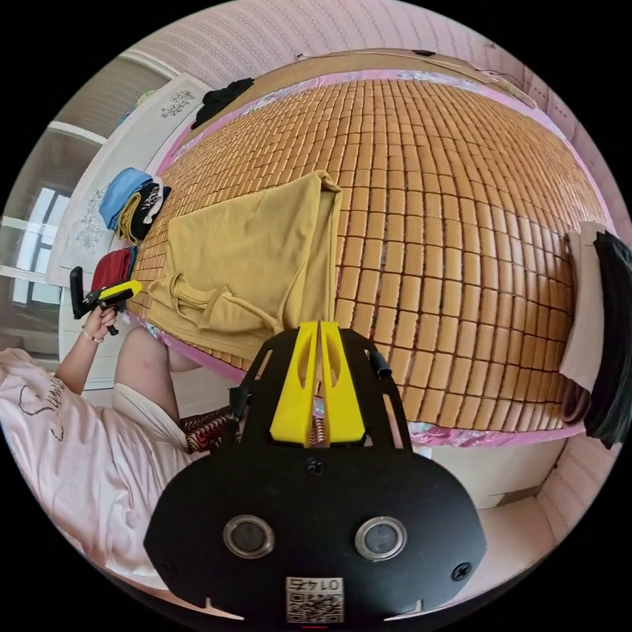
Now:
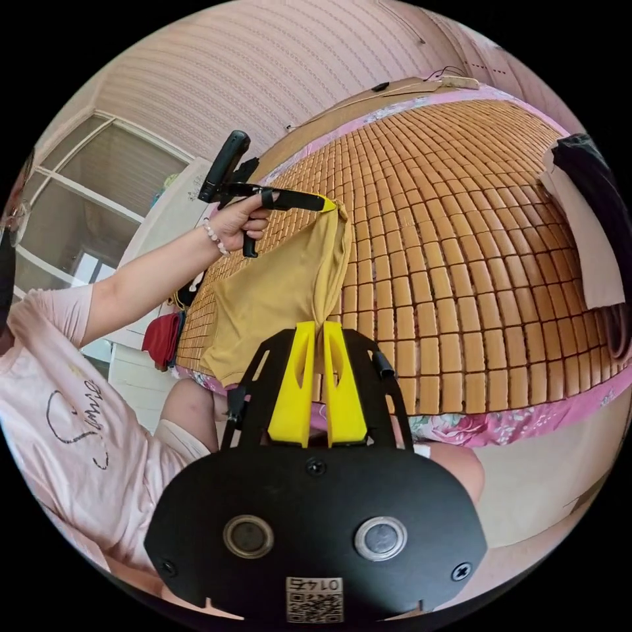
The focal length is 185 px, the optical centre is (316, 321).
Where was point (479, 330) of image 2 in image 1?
[470, 357]
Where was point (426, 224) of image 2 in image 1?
[453, 224]
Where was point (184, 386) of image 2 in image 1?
[136, 337]
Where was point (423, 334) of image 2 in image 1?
[420, 346]
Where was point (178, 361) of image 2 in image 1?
[129, 306]
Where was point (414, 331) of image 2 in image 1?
[412, 340]
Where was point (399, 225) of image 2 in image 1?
[422, 211]
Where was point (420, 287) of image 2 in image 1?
[429, 295]
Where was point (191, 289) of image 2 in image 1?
[146, 221]
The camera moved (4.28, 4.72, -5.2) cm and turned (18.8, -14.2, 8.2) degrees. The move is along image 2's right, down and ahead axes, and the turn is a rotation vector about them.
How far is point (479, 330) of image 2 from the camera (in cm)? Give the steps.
Match in image 1: (470, 357)
Lens distortion: too large to triangulate
Depth ≈ 15.1 cm
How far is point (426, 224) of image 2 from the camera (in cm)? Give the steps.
Match in image 1: (453, 224)
Lens distortion: too large to triangulate
Depth ≈ 21.9 cm
